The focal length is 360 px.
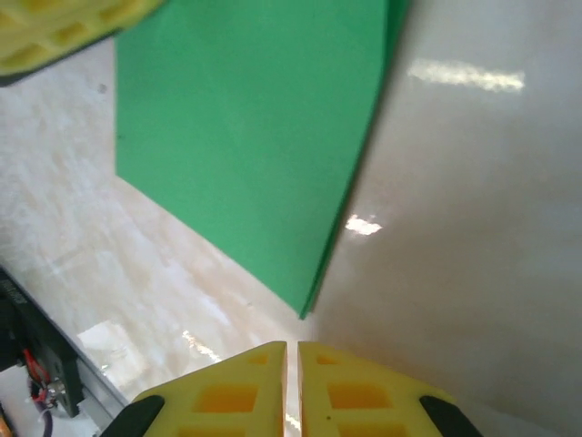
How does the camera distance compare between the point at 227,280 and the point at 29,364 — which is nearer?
the point at 227,280

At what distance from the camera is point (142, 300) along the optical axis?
15.4 cm

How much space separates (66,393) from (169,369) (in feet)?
0.545

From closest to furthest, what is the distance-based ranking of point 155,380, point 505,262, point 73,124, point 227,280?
point 505,262, point 227,280, point 73,124, point 155,380

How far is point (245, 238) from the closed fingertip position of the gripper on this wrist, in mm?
35

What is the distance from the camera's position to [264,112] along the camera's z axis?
0.085m

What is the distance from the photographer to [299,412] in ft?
0.361

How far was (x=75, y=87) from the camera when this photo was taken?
5.41 inches

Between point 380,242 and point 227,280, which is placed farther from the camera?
point 227,280

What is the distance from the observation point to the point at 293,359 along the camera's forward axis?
0.342 feet

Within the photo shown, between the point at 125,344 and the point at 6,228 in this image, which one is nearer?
the point at 125,344

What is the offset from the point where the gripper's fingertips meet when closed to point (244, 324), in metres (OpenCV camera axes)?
(-0.016, -0.003, 0.021)

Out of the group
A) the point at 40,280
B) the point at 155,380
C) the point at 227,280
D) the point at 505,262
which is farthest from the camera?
the point at 40,280

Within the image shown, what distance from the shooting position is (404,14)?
6.1 cm

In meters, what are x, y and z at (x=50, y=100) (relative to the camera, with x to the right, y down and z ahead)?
(-0.105, -0.053, 0.154)

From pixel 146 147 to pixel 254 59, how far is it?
0.056 meters

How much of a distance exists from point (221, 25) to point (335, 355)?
8.2 cm

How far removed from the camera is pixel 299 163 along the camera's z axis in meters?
0.083

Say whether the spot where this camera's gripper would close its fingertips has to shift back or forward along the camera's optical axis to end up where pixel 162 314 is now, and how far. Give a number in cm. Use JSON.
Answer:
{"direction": "forward", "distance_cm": 5.3}

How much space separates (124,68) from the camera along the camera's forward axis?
11.4cm

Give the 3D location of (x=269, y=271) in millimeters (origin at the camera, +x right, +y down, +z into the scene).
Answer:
(-6, 14, 99)

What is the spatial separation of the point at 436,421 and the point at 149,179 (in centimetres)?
10.9

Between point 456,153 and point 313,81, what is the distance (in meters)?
0.033

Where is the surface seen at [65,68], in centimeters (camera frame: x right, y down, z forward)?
(-8.8, -6.0, 13.8)

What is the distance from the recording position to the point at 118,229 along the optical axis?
0.149m

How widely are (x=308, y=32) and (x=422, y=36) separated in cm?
2.3

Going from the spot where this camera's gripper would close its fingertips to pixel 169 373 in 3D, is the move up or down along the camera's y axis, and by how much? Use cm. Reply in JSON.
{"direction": "down", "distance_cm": 3.2}
